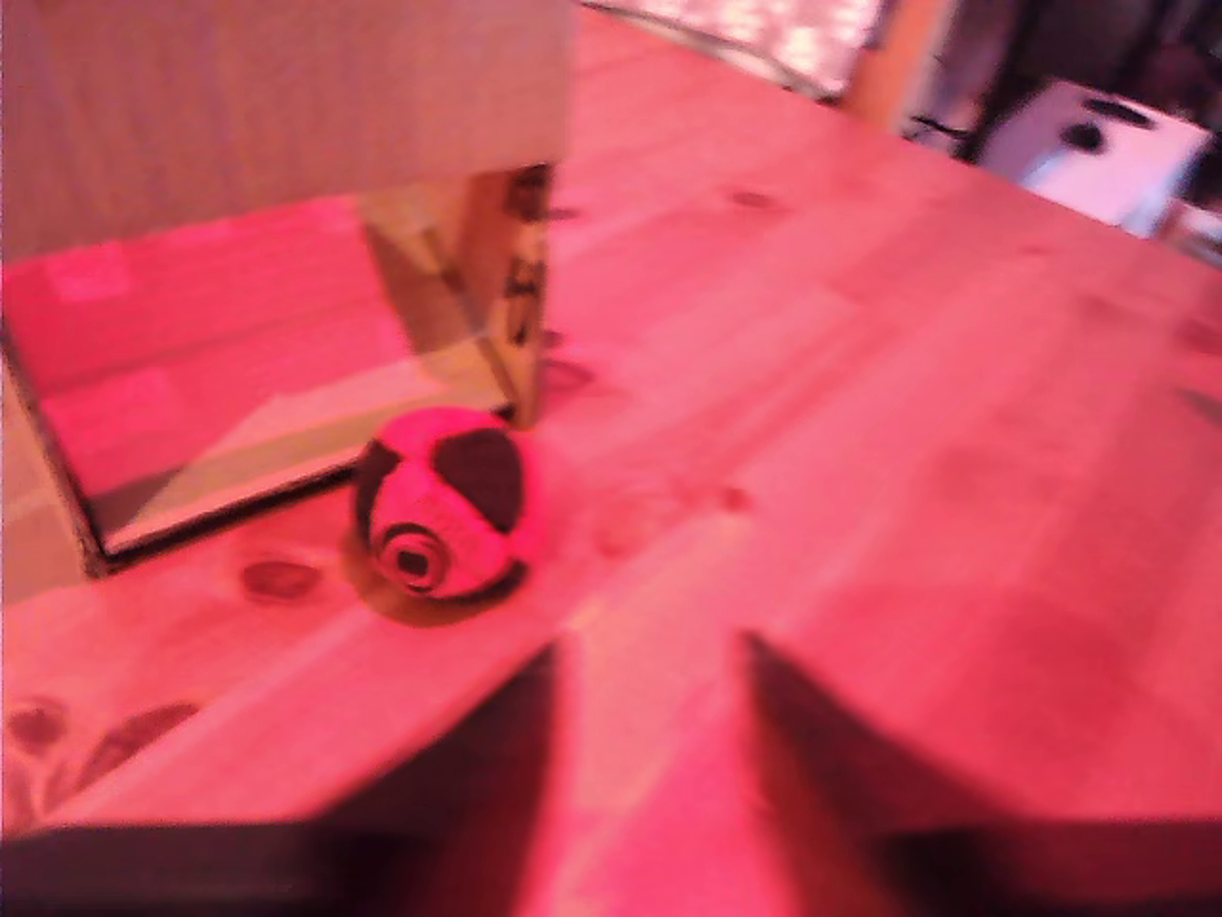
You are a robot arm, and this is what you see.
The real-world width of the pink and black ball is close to 53 millimetres.
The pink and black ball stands 40 millimetres high.
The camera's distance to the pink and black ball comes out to 239 millimetres.
